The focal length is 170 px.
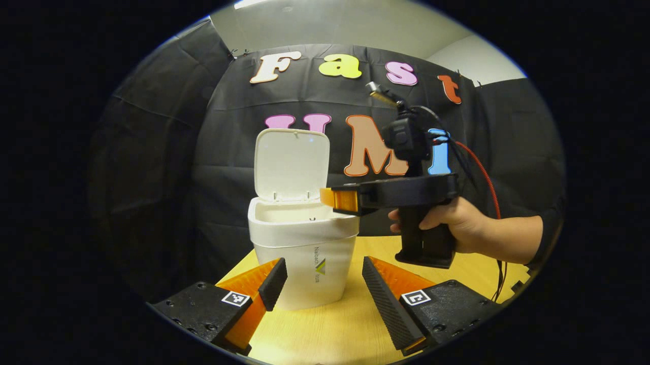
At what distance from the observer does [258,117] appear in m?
0.662

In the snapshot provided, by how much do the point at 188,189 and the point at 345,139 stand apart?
0.882 meters

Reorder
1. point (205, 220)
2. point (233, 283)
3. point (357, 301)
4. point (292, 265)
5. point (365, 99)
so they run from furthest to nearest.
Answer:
point (205, 220)
point (365, 99)
point (357, 301)
point (292, 265)
point (233, 283)

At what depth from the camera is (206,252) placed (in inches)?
29.02

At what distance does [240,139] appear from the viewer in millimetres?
676

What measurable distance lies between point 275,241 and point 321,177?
0.796 ft

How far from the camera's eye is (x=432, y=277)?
0.337 m

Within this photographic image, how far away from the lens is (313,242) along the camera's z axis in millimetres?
229

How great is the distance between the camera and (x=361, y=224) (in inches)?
28.58

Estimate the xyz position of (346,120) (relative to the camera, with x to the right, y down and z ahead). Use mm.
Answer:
(88, -293, 604)

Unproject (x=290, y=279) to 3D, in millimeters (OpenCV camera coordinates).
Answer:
(-60, 187, 228)

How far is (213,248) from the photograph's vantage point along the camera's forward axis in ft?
2.473

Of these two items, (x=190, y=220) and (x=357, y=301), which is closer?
(x=357, y=301)

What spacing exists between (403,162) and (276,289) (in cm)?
72.1

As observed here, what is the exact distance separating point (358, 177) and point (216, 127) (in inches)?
31.17

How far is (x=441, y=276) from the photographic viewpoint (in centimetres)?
32.8

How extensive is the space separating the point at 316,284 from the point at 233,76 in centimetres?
118.0

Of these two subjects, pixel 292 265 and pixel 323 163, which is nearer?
pixel 292 265

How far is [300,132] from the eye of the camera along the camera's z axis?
36.7 centimetres

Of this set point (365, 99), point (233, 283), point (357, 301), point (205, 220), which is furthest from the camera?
point (205, 220)

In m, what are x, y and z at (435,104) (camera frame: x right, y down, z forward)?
(0.571, -0.468, 0.583)

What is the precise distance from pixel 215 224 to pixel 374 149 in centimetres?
94.4

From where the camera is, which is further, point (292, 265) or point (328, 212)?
point (328, 212)
